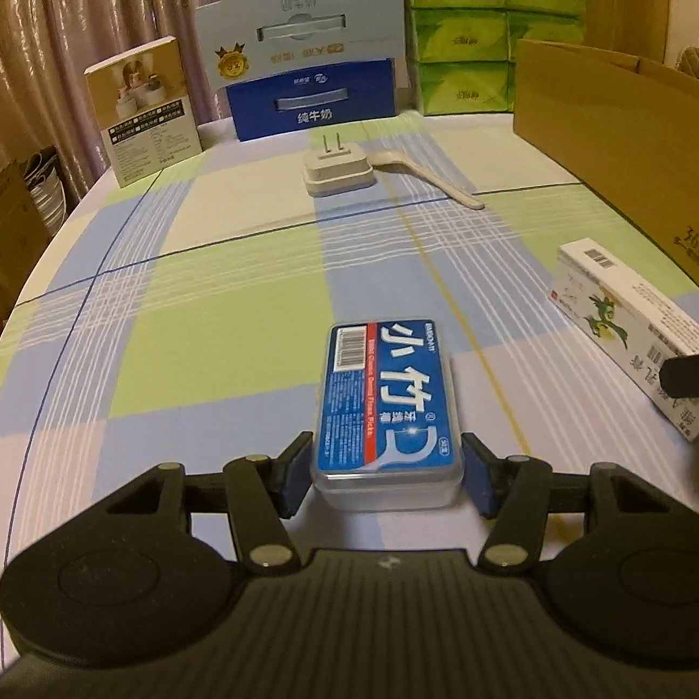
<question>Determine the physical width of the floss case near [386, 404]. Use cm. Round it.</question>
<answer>5</answer>
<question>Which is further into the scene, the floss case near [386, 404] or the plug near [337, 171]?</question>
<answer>plug</answer>
